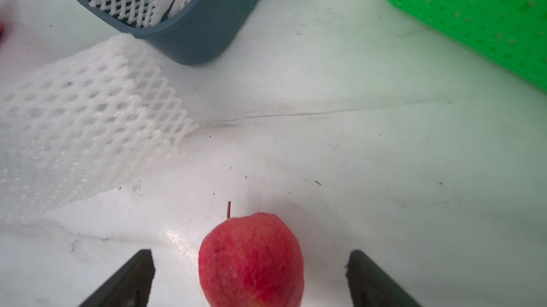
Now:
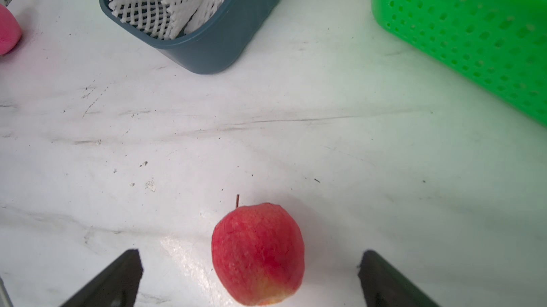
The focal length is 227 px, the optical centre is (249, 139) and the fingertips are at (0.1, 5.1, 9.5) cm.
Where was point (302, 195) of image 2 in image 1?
[301, 200]
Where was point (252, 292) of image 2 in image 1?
out of view
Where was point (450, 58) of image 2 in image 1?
[475, 37]
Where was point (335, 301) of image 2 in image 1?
out of view
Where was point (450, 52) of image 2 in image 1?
[476, 30]
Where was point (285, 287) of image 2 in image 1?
out of view
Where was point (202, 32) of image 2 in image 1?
[185, 15]
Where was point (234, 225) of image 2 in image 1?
[221, 243]
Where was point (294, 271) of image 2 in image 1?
[292, 295]
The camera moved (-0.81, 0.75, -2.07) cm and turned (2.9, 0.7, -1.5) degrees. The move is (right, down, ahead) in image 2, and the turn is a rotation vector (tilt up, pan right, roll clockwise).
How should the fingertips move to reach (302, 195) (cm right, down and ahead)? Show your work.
Same point in image 1: (301, 200)
Lens distortion: small
Without the rotation = (301, 200) rotated by (-2.9, -0.7, 1.5) degrees = (297, 214)
Parallax in y = 214 - 195 = 19 px
Pixels from centre = 214 - 139 = 75 px
Depth = (focal length · move down - pixels from centre · move ahead) / parallax = (227 · 0.75 - 75 · (-2.07)) / 19 = (170.25 - (-155.25)) / 19 = 325.5 / 19 = 17.1 cm
Right of the camera ≈ 4.0 cm
Down from the camera ≈ 4.0 cm
Offset = (right, down, depth) - fingertips = (4.0, 4.0, 17.1) - (0.1, 5.1, 9.5) = (3.9, -1.1, 7.6) cm
Is that point where the fingertips would close? no
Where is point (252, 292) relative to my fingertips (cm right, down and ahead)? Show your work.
Same point in image 1: out of view, so can't triangulate
Estimated depth ≈ 12.4 cm
Right of the camera ≈ 0.1 cm
Down from the camera ≈ 7.9 cm
Offset = (right, down, depth) - fingertips = (0.1, 7.9, 12.4) - (0.1, 5.1, 9.5) = (0.0, 2.8, 2.9) cm
Is that point where the fingertips would close? no
